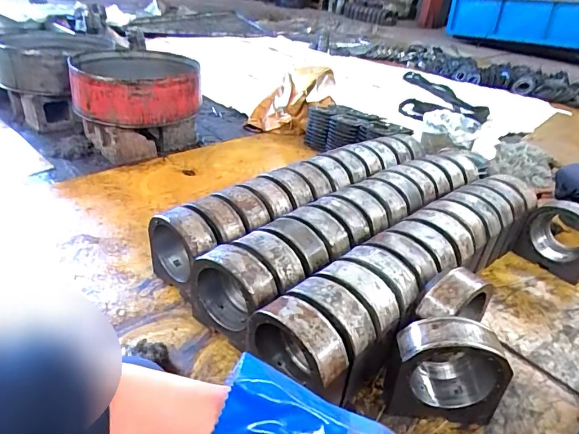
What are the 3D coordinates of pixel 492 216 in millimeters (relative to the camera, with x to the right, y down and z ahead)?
(641, -1, 1328)

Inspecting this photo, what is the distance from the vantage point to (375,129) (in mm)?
1909

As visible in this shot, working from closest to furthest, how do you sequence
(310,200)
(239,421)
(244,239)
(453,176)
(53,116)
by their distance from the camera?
1. (239,421)
2. (244,239)
3. (310,200)
4. (453,176)
5. (53,116)

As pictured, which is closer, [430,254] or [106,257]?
[430,254]

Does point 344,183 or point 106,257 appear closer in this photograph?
point 106,257

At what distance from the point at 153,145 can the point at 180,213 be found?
2.394 ft

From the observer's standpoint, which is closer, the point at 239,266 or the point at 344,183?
the point at 239,266

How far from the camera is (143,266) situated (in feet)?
4.254

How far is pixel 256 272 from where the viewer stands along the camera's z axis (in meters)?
0.995

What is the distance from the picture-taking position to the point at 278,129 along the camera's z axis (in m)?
2.191

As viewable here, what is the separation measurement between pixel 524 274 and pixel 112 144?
1.658m

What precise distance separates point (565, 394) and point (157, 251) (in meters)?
1.115

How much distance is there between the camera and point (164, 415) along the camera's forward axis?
0.364 m

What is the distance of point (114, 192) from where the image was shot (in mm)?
1590

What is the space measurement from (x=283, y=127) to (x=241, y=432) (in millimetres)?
1919

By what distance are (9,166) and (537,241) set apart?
2.066 meters

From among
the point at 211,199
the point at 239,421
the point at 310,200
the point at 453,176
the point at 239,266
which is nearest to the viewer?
the point at 239,421

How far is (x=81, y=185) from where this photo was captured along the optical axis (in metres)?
1.618

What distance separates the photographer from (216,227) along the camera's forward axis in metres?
1.164

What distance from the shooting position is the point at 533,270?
144.6 centimetres

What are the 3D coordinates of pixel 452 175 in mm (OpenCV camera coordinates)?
(611, -155, 1577)

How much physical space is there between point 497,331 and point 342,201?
57.6 cm

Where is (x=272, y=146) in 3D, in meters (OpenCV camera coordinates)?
(-0.087, -0.352, 2.105)
